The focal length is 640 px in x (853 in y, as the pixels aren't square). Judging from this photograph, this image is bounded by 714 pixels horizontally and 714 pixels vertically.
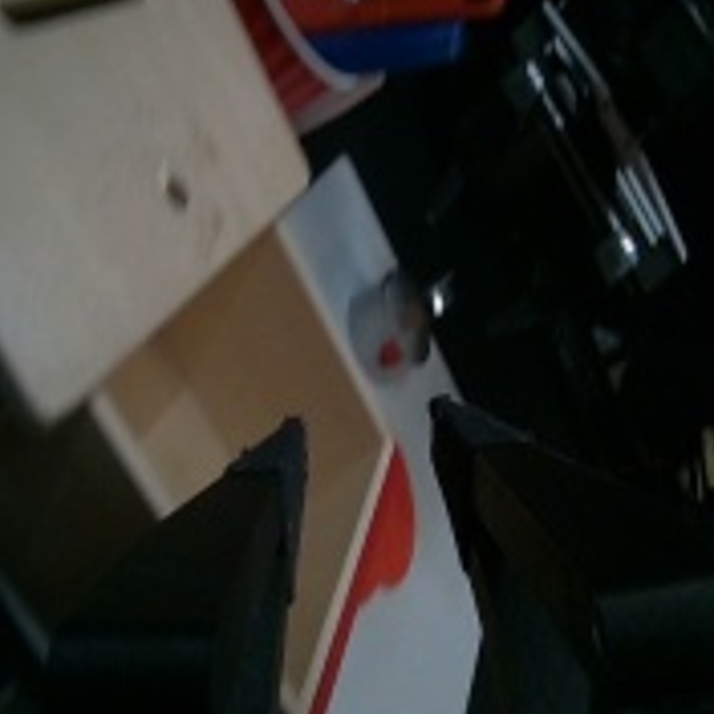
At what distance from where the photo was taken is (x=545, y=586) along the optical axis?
3.21 inches

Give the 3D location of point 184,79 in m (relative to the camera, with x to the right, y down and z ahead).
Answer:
(-0.071, -0.086, 0.257)

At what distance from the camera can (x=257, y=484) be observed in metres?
0.114

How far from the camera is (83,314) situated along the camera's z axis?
0.626 ft

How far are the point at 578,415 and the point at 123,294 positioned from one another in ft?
2.191

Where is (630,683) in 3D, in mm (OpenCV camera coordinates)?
(30, 26, 69)

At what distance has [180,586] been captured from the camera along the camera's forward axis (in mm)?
87

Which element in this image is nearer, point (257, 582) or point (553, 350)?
point (257, 582)

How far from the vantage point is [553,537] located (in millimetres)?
82

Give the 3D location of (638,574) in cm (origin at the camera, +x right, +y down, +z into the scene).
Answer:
(3.2, 1.9, 7.3)

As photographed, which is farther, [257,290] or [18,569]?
[257,290]

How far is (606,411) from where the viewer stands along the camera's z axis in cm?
78.9

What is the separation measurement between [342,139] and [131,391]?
0.312 m

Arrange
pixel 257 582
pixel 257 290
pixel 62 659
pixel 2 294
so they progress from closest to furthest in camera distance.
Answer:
pixel 62 659 → pixel 257 582 → pixel 2 294 → pixel 257 290

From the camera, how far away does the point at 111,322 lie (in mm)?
197

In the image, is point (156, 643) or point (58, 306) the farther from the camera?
point (58, 306)

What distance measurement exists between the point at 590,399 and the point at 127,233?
686mm

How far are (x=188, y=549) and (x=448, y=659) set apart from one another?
36.7 centimetres

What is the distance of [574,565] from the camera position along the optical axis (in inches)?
2.98

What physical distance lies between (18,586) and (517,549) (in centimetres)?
21.5

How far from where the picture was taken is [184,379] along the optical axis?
0.332 meters

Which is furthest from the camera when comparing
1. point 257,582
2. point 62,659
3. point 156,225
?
point 156,225
